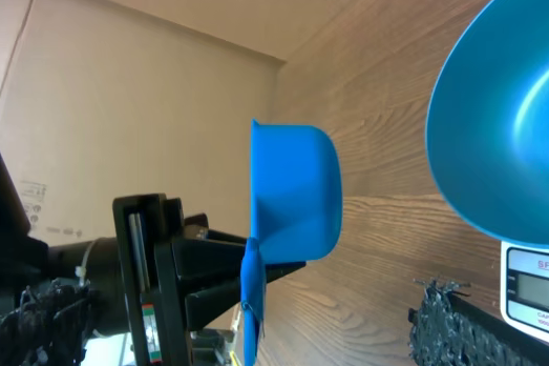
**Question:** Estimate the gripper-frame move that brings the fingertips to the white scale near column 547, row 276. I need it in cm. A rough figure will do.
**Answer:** right 21 cm, down 9 cm, forward 12 cm

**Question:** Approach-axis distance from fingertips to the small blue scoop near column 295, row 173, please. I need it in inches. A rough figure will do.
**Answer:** 3 in

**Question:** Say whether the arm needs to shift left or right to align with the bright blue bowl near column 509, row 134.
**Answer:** right

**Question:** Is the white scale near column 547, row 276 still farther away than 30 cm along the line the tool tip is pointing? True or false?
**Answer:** false

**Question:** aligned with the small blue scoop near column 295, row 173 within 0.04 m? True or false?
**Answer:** true

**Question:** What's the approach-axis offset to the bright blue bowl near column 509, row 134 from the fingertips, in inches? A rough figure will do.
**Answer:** 7 in

